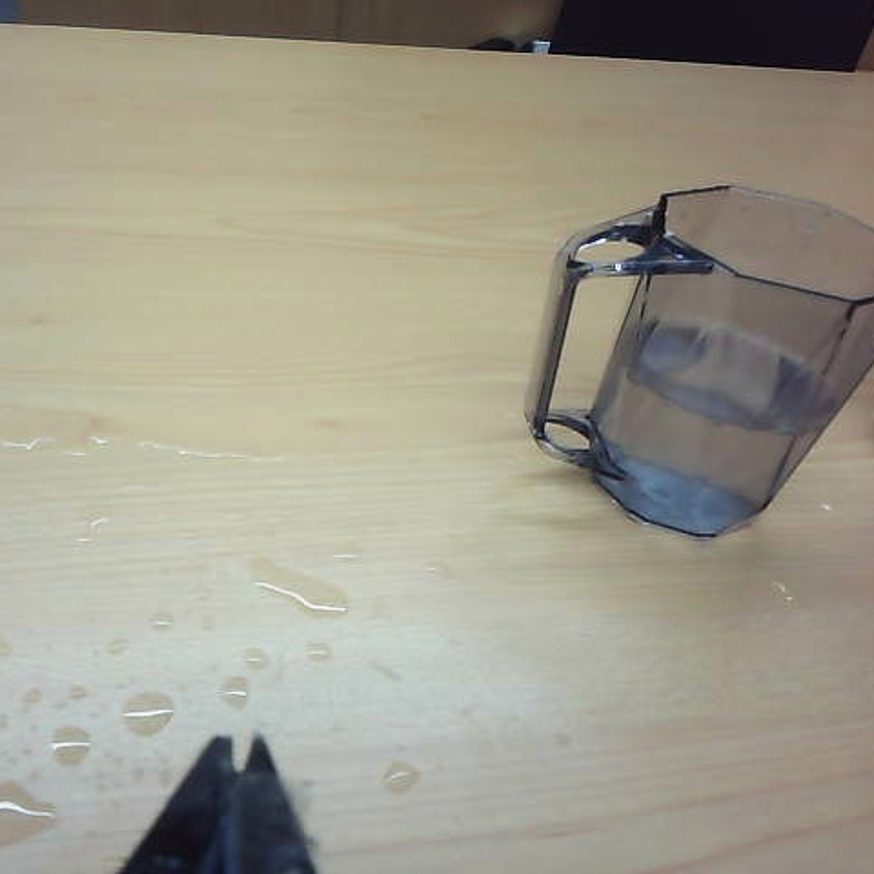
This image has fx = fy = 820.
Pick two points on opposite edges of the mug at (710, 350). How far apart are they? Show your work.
Real span ≈ 12.3 cm
Edges: (670, 531), (746, 190)
Apparent span = √((746 − 670)² + (531 − 190)²) = 349 px
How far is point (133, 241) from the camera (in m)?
0.456
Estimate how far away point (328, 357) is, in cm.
37.9
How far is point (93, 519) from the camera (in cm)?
28.6
